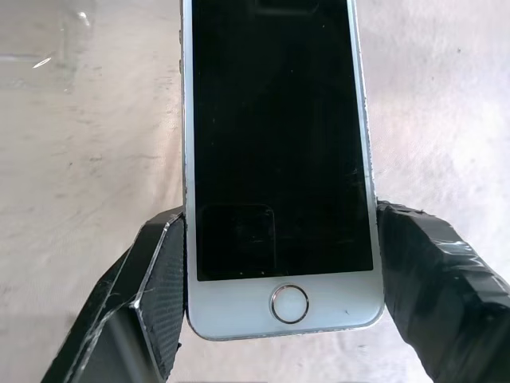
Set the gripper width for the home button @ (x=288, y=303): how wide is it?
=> ~0.4 in
